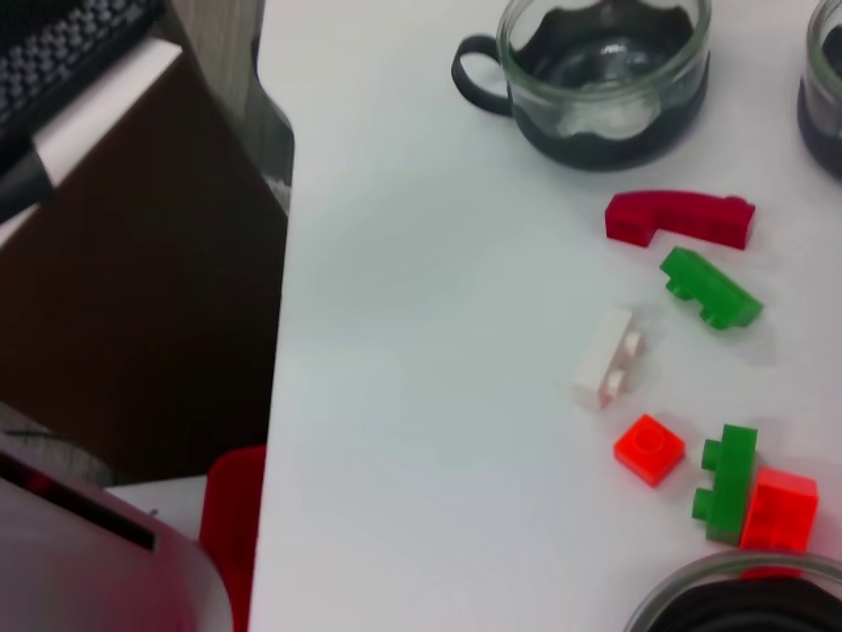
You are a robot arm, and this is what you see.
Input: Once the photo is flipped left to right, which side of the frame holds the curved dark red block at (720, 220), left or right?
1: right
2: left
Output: 2
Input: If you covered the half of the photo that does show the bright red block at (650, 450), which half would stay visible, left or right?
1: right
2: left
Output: 2
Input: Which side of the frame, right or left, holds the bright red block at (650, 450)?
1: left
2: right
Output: 2
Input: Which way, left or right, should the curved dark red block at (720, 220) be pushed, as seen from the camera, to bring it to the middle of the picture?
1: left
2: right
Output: 1
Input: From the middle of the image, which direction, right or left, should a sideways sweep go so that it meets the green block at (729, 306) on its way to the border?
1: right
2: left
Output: 1
